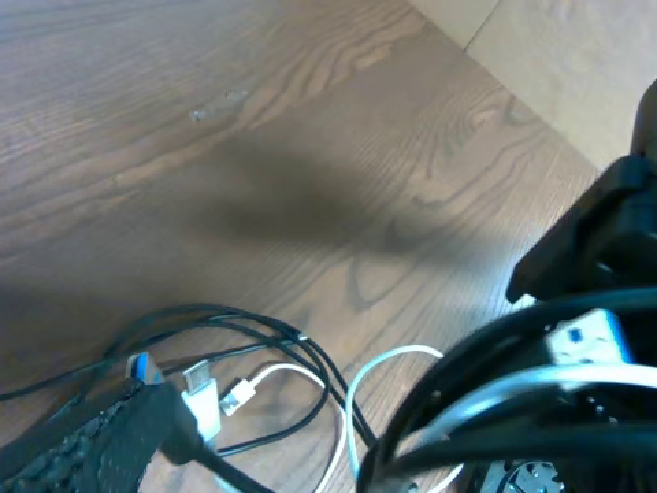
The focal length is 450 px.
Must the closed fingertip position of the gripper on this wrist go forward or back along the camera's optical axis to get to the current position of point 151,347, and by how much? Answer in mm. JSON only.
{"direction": "forward", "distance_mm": 245}

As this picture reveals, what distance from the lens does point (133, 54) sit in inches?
19.03

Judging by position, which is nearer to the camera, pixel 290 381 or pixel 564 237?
pixel 564 237

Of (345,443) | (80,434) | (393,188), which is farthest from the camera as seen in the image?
(393,188)

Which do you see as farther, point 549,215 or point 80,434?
point 549,215

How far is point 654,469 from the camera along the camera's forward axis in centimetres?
6.6

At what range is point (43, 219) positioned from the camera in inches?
14.12

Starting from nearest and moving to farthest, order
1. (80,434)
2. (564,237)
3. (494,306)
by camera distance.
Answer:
(80,434) → (564,237) → (494,306)

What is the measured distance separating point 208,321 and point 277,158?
0.200m

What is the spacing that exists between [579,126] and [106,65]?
72.3 centimetres

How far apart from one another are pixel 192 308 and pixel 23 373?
116 mm

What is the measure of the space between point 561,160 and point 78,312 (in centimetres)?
73.2

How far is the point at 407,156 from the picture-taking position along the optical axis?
0.574 m

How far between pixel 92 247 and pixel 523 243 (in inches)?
19.55

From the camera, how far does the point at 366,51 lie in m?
0.665

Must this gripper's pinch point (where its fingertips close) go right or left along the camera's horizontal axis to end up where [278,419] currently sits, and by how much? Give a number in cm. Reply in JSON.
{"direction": "left", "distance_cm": 4.3}

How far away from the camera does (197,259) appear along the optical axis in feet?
1.282

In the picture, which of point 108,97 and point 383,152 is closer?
point 108,97

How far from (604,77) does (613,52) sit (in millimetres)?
39

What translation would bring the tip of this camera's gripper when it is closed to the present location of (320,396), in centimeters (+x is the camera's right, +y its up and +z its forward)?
(-1.1, -9.1, 27.4)

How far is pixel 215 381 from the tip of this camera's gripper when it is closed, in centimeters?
27.3

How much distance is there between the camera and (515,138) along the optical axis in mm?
709

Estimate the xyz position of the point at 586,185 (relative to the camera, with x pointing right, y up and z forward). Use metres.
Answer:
(0.437, 0.103, 0.723)

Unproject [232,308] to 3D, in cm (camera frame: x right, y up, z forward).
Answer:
(-8.0, -5.2, 38.0)

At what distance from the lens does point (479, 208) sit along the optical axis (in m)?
0.579

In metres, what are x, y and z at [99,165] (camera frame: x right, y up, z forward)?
(-0.201, 0.071, 0.401)

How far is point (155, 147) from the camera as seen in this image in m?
0.433
